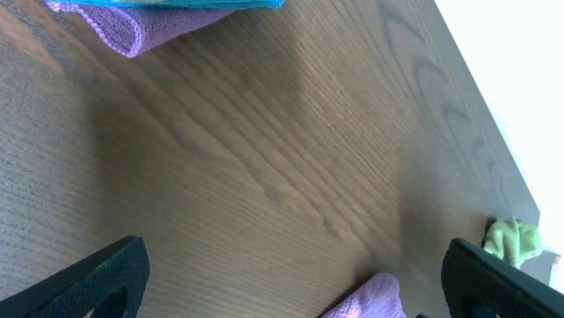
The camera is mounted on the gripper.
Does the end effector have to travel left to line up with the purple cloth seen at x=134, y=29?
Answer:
Yes.
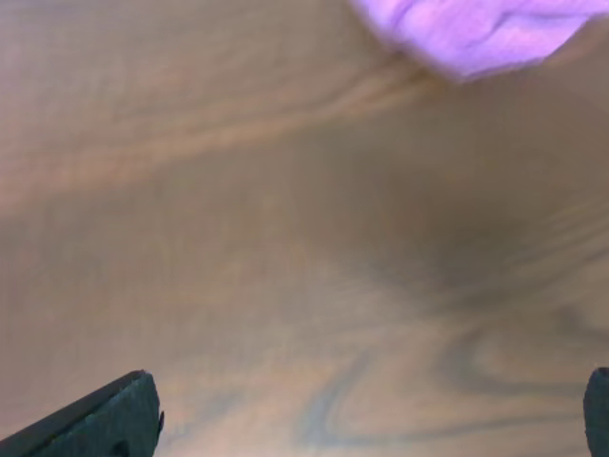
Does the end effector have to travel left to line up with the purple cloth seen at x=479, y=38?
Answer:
No.
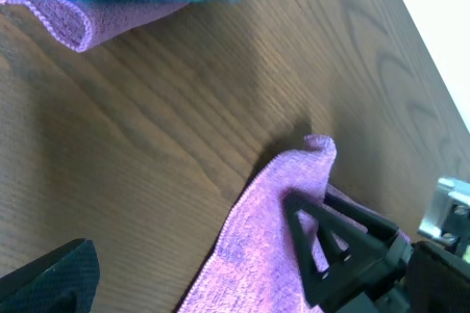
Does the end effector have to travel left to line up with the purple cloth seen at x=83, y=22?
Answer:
Yes.
